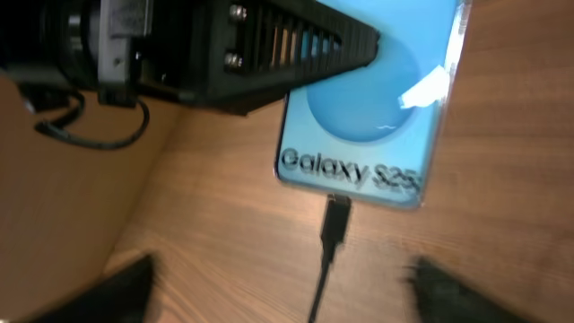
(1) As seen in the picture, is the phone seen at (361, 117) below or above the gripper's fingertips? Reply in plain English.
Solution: The phone seen at (361, 117) appears above the gripper's fingertips in the picture.
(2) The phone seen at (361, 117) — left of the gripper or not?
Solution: nope
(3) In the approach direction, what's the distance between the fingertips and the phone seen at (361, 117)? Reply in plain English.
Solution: Along where the gripper points, the separation between its tips and the phone seen at (361, 117) is 0.060 metres.
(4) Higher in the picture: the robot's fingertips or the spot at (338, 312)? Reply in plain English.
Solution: The robot's fingertips are higher in the picture.
